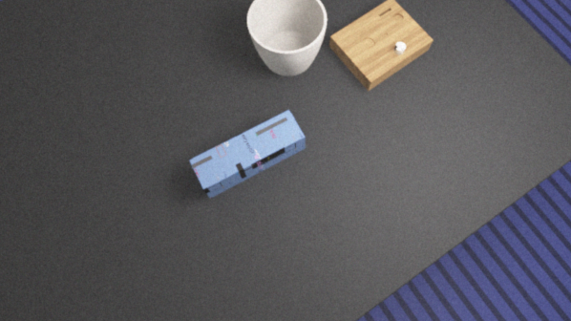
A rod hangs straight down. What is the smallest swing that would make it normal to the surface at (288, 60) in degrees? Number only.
84
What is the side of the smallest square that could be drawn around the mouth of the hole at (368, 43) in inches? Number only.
1.0
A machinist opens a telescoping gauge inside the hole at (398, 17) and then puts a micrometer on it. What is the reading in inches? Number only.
0.8
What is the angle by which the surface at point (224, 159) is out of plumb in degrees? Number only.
90
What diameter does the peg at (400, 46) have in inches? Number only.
0.8
